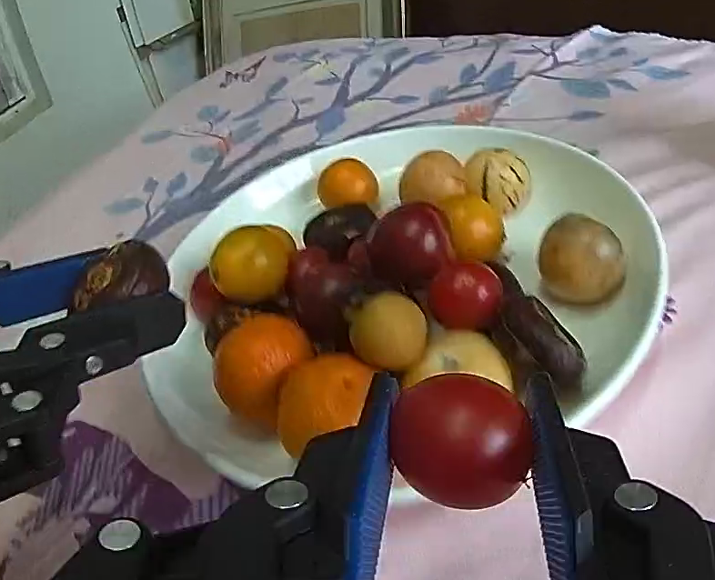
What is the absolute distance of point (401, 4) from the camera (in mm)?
1092

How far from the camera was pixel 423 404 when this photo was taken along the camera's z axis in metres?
0.107

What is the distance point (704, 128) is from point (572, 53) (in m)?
0.179

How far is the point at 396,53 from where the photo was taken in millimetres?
563

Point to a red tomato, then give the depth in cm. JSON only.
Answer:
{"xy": [460, 439], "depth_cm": 10.2}

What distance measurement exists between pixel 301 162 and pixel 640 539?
32.5cm

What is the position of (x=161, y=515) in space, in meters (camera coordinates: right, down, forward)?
(-0.092, 0.101, 0.229)

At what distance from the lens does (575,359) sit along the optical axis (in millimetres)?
185

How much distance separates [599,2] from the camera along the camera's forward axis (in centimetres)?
91.5

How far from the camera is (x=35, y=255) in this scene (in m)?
0.439

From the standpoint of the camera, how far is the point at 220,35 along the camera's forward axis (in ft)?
4.622

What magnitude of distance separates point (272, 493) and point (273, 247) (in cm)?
18.5

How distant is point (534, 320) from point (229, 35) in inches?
56.99

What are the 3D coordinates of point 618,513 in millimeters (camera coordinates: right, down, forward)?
(36, 34, 71)

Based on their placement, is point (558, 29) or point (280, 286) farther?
point (558, 29)

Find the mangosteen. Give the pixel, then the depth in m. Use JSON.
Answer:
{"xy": [119, 273], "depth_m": 0.174}

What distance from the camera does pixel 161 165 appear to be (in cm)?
50.7

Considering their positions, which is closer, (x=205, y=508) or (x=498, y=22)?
(x=205, y=508)

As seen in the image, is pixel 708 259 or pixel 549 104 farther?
pixel 549 104
